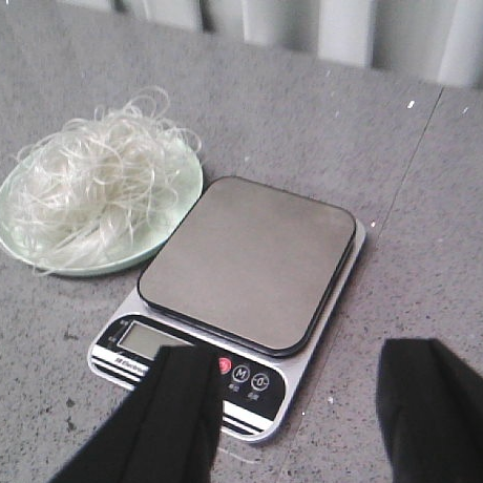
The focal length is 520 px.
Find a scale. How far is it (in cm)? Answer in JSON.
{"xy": [245, 282], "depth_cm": 38.5}
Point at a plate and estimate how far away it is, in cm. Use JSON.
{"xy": [149, 238], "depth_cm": 43.2}
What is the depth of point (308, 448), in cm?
34.4
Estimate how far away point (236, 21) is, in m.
0.684
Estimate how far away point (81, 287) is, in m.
0.428
